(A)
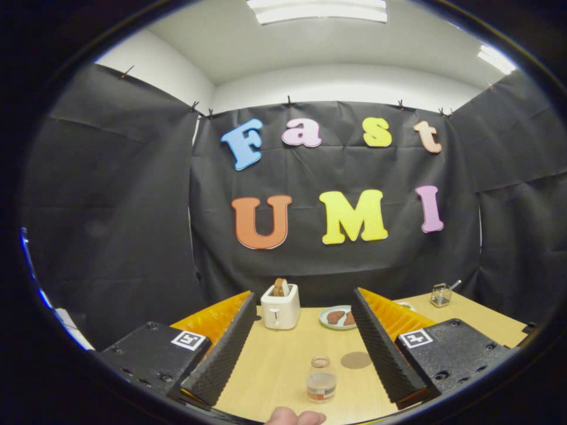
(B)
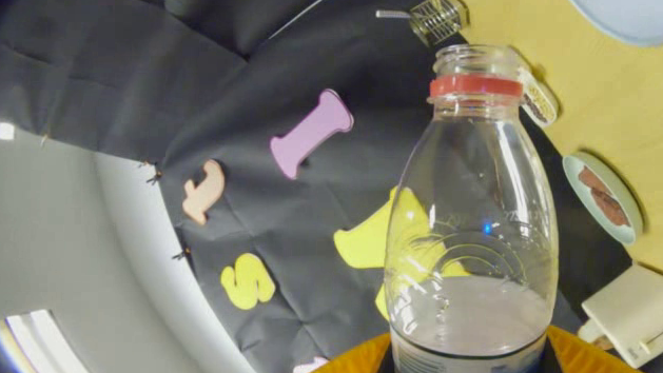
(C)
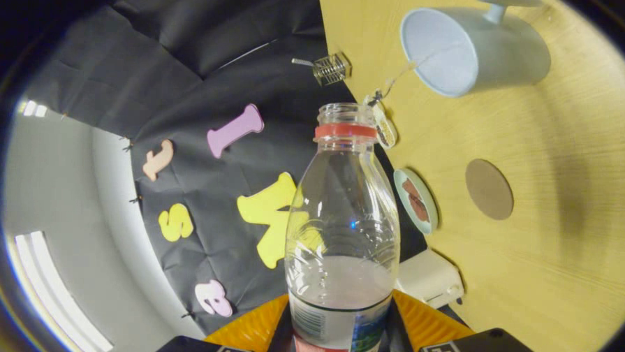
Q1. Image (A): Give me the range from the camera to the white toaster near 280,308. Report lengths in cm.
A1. Approximately 62.1 cm.

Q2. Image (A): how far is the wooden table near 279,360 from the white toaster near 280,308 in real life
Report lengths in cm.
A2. About 23.1 cm apart.

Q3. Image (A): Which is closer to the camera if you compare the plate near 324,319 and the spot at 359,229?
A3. Should be the plate near 324,319.

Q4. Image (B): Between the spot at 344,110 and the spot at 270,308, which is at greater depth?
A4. The spot at 270,308 lies farther out.

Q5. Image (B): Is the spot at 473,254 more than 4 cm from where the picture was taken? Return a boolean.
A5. true

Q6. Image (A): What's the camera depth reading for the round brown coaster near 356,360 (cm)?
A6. Roughly 38.0 cm.

